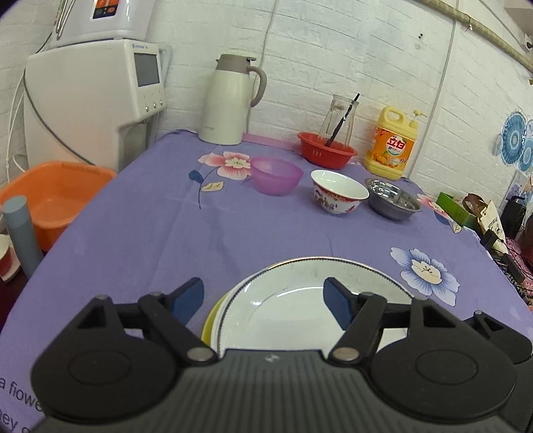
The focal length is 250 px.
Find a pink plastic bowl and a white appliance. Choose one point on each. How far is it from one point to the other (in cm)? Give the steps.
Pink plastic bowl: at (280, 179), depth: about 42.3 cm
White appliance: at (93, 92), depth: about 43.3 cm
Gap in the image plane: about 52.7 cm
Depth gap = 43.3 - 42.3 = 1.0 cm
Total distance = sqrt(gap in the image plane^2 + depth gap^2) = sqrt(52.7^2 + 1.0^2) = 52.7 cm
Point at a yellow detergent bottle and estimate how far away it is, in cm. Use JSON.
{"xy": [395, 136], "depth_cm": 70.4}
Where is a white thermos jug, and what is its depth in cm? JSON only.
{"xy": [226, 104], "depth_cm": 60.0}
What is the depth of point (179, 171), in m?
0.449
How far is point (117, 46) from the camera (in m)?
0.383
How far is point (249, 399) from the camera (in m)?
0.044
